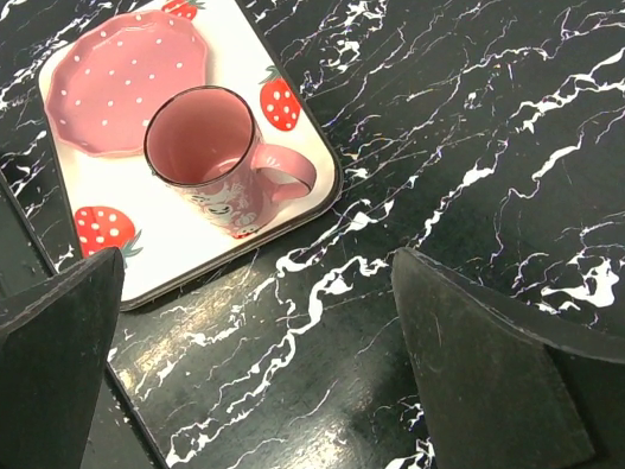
Relative to where the cup at column 205, row 147 is in the frame, is the plate at column 127, row 67 up or down?
[A] up
[B] down
A

Quick check: is the cup at column 205, row 147 too wide for fingers that open to 9.5 centimetres?
[A] No
[B] Yes
A

what sideways direction should the cup at column 205, row 147 move in to be centred in the image horizontally?
[A] right
[B] left
A

If we moved the plate at column 127, row 67 instead of the camera, which way sideways would it need to go to be horizontally centred in the photo?
[A] left
[B] right
B

